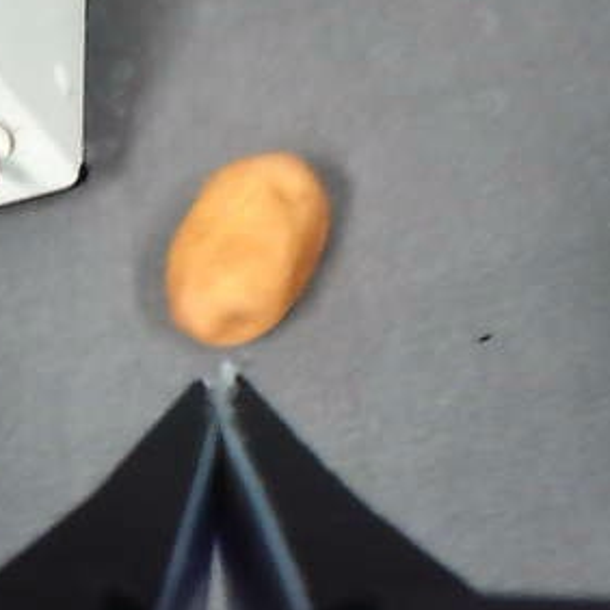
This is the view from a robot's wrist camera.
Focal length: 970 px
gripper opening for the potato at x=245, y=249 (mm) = 60
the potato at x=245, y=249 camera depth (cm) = 40.2
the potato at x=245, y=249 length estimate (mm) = 91
